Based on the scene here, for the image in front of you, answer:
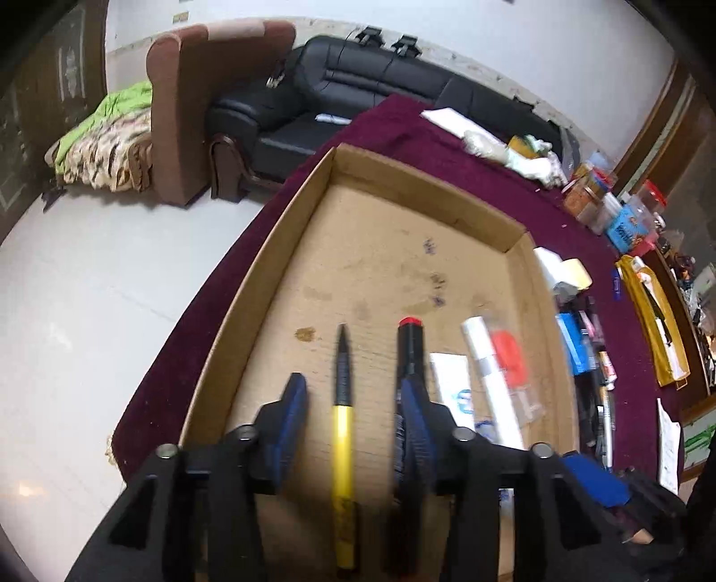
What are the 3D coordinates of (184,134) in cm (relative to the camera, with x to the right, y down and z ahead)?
(-72.4, -74.3, 83.3)

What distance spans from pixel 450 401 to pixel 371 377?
4.7 cm

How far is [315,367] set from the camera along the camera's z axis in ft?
0.466

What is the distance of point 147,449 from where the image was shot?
9.7 cm

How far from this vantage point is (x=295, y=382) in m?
0.113

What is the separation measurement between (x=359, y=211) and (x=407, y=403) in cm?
16.5

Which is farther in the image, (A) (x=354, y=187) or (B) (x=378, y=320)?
(A) (x=354, y=187)

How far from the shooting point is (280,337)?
146 millimetres

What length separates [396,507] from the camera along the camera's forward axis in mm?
106

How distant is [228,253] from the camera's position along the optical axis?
173 mm

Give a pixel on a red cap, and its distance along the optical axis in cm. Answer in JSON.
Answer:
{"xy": [408, 321], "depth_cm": 14.9}

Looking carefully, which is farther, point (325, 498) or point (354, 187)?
point (354, 187)

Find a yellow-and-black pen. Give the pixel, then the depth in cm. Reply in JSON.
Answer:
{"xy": [343, 425], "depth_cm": 12.3}

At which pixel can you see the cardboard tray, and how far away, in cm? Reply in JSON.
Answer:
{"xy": [402, 179], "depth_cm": 22.3}

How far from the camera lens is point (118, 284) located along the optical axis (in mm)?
849

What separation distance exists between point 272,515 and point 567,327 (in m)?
0.287

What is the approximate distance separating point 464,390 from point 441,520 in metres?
0.078

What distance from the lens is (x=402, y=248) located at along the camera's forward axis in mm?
208

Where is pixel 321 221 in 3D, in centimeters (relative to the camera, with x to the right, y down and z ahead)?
(-2.5, -6.7, 20.2)

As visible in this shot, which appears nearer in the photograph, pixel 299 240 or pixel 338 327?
pixel 338 327
